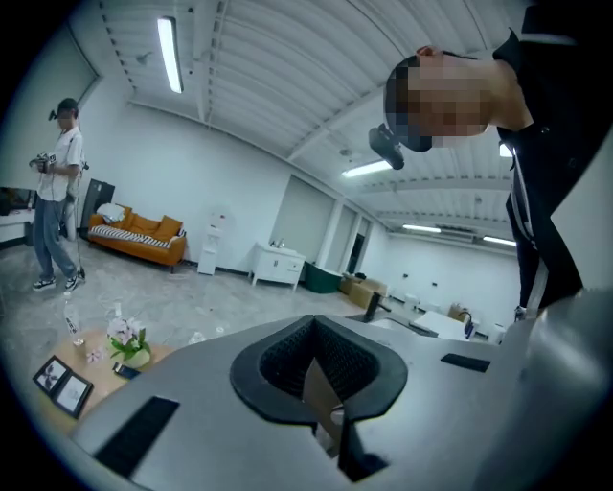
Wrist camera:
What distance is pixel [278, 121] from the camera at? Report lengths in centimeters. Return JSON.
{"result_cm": 200.6}
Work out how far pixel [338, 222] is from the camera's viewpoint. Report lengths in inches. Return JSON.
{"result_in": 174.5}
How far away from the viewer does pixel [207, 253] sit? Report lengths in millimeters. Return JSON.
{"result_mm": 2304}
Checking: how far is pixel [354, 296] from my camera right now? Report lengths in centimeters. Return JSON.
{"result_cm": 352.5}
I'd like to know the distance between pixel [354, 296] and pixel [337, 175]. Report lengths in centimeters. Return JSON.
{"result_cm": 312.2}
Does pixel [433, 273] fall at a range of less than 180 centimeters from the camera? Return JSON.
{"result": false}
